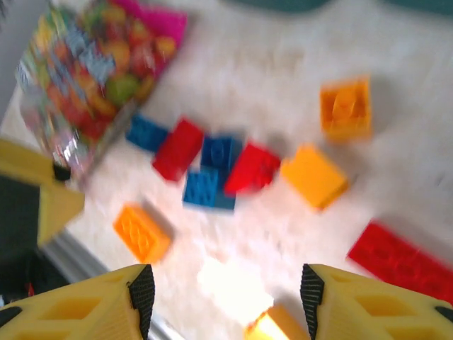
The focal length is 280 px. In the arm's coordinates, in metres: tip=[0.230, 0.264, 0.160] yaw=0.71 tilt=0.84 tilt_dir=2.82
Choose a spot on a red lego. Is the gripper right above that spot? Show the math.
Red lego: pixel (181, 146)
Going straight down, the gripper lands at: (320, 256)
Offset right in the picture ≈ -0.120 m
Offset up in the picture ≈ 0.103 m
Picture right, in the arm's axes = (cos(yaw), sin(yaw)) = (cos(0.71), sin(0.71)) = (0.758, 0.652)
Picture up, in the arm's axes = (-sin(yaw), cos(yaw)) = (-0.652, 0.758)
Move = offset right × picture right + offset up × picture up = -0.120 × (0.758, 0.652) + 0.103 × (-0.652, 0.758) = (-0.158, 0.000) m
Goal = tip + move = (0.230, 0.264) + (-0.158, 0.000) = (0.072, 0.264) m
Distance to move = √((-0.158)² + 0.000²) = 0.158 m
Lined up (within 0.02 m)? 0.158 ≥ 0.02, so no
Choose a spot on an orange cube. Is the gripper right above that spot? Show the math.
Orange cube: pixel (145, 239)
Going straight down, the gripper lands at: (320, 256)
Offset right in the picture ≈ -0.161 m
Offset up in the picture ≈ 0.015 m
Picture right, in the arm's axes = (cos(yaw), sin(yaw)) = (cos(0.71), sin(0.71)) = (0.758, 0.652)
Picture up, in the arm's axes = (-sin(yaw), cos(yaw)) = (-0.652, 0.758)
Move = offset right × picture right + offset up × picture up = -0.161 × (0.758, 0.652) + 0.015 × (-0.652, 0.758) = (-0.132, -0.094) m
Goal = tip + move = (0.230, 0.264) + (-0.132, -0.094) = (0.098, 0.170) m
Distance to move = √((-0.132)² + (-0.094)²) = 0.162 m
Lined up (within 0.02 m)? 0.162 ≥ 0.02, so no
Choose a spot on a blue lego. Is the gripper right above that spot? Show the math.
Blue lego: pixel (145, 134)
Going straight down, the gripper lands at: (320, 256)
Offset right in the picture ≈ -0.152 m
Offset up in the picture ≈ 0.118 m
Picture right, in the arm's axes = (cos(yaw), sin(yaw)) = (cos(0.71), sin(0.71)) = (0.758, 0.652)
Picture up, in the arm's axes = (-sin(yaw), cos(yaw)) = (-0.652, 0.758)
Move = offset right × picture right + offset up × picture up = -0.152 × (0.758, 0.652) + 0.118 × (-0.652, 0.758) = (-0.192, -0.010) m
Goal = tip + move = (0.230, 0.264) + (-0.192, -0.010) = (0.038, 0.254) m
Distance to move = √((-0.192)² + (-0.010)²) = 0.192 m
Lined up (within 0.02 m)? 0.192 ≥ 0.02, so no
